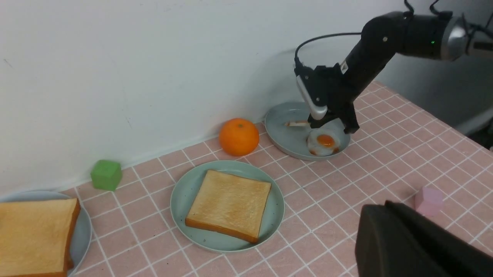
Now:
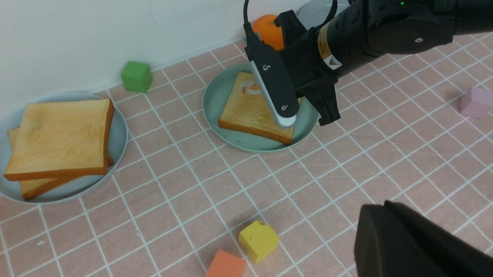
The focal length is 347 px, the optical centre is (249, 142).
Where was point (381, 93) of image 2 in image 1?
[341, 191]
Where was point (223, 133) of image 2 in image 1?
[189, 232]
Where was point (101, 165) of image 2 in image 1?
[60, 270]
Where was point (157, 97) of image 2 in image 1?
[125, 195]
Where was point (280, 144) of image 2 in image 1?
[246, 243]
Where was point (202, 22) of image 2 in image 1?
[175, 124]
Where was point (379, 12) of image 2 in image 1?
moved
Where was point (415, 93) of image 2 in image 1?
[372, 191]
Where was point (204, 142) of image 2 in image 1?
[170, 242]
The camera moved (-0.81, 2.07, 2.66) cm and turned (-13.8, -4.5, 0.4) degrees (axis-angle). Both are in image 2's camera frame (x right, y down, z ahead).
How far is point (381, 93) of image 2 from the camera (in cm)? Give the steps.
Same point in image 1: (341, 191)
Lens distortion: small
Without the rotation = (341, 191) rotated by (13.8, 4.5, -0.4) degrees = (371, 106)
Disparity in y = 106 − 93 = 13 px
Pixels from centre = 106 − 142 = -36 px
Depth = (focal length × move down − pixels from centre × move ahead) / disparity = (347 × 2.07 − (-36) × 2.66) / 13 = (718.29 − (-95.76)) / 13 = 814.05 / 13 = 62.6 cm
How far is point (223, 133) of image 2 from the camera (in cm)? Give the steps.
Same point in image 1: (189, 232)
Lens distortion: small
Without the rotation = (189, 232) rotated by (13.8, 4.5, -0.4) degrees = (219, 146)
Disparity in y = 146 − 133 = 13 px
Pixels from centre = 146 − 142 = 4 px
Depth = (focal length × move down − pixels from centre × move ahead) / disparity = (347 × 2.07 − 4 × 2.66) / 13 = (718.29 − 10.64) / 13 = 707.65 / 13 = 54.4 cm
